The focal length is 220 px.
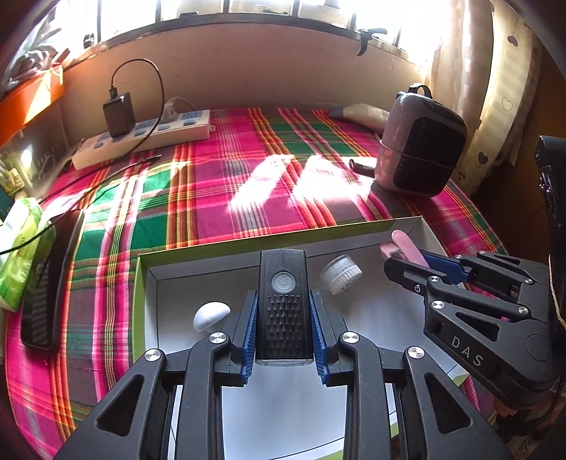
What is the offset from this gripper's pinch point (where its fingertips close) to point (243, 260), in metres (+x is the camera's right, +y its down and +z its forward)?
(-0.028, -0.021, 0.025)

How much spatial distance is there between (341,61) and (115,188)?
490 millimetres

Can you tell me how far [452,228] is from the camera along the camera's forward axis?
0.236 metres

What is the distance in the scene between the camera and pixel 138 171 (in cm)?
22.9

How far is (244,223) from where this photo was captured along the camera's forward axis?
0.634 feet

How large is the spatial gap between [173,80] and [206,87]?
7.1cm

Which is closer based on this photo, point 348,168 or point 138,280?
point 138,280

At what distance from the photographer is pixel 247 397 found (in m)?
0.109

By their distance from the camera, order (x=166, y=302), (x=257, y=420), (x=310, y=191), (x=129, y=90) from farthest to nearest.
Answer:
(x=129, y=90) > (x=310, y=191) > (x=166, y=302) > (x=257, y=420)

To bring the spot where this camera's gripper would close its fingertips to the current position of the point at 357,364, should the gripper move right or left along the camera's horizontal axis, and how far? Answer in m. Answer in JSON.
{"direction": "right", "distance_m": 0.026}

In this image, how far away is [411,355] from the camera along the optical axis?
62mm

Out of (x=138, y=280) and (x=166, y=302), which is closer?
(x=138, y=280)

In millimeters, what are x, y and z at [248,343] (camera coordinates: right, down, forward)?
(-14, 40, 78)

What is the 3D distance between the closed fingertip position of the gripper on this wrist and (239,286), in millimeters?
40

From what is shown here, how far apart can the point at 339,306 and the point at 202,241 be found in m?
0.122

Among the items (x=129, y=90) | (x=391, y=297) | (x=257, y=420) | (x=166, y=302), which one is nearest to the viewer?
(x=257, y=420)

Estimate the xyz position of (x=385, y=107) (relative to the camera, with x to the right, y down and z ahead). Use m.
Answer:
(0.272, -0.355, 0.457)

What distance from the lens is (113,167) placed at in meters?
0.235

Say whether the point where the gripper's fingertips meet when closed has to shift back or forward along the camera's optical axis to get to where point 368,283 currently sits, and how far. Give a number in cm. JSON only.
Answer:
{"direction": "forward", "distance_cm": 3.8}

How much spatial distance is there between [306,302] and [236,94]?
42.6cm

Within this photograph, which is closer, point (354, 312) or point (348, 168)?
point (354, 312)

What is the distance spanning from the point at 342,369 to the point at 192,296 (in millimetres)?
117

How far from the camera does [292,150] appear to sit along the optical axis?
0.944 feet

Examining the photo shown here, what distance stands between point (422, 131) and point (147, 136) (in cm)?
35.3

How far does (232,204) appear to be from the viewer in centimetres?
20.6

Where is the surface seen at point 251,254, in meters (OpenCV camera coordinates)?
(-0.022, 0.010, 0.152)

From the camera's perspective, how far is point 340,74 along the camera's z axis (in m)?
0.369
